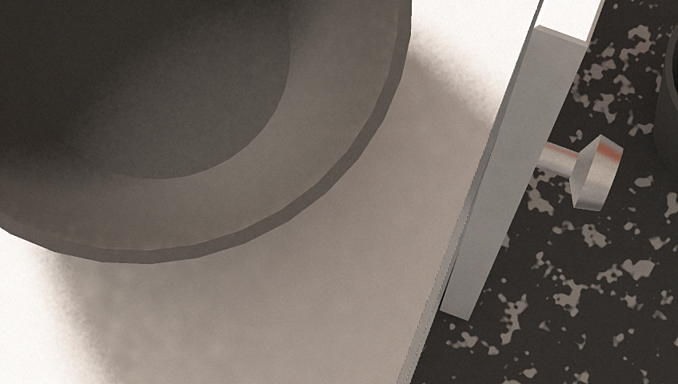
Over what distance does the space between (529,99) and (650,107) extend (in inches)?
13.92

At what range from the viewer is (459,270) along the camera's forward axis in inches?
26.96

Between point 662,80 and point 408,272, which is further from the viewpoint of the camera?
point 662,80

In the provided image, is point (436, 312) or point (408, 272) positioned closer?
point (408, 272)

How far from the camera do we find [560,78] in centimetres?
43.9

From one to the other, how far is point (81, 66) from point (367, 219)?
7.8 cm

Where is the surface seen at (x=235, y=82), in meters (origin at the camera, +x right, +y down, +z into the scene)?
(-0.025, -0.026, 0.404)

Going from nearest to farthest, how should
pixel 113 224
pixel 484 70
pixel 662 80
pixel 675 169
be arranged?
1. pixel 113 224
2. pixel 484 70
3. pixel 662 80
4. pixel 675 169

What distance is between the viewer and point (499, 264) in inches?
30.84

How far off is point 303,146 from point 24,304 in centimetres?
7.5

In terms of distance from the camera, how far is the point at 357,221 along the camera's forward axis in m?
0.400

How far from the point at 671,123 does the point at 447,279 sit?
12.3 cm

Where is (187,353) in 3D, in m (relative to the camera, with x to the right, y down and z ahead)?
(-0.035, 0.037, 0.392)

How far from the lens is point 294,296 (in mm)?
395

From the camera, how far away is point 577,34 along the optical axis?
0.412m

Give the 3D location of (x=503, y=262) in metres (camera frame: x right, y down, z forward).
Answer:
(0.076, 0.033, 0.784)

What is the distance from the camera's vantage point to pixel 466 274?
2.257 feet

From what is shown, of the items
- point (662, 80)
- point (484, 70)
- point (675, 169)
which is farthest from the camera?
point (675, 169)

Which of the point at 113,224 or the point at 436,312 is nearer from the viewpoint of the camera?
the point at 113,224

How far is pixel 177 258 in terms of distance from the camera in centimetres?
35.9

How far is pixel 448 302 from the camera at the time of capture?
752mm

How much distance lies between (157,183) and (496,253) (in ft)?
0.858

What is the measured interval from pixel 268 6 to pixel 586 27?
0.255ft
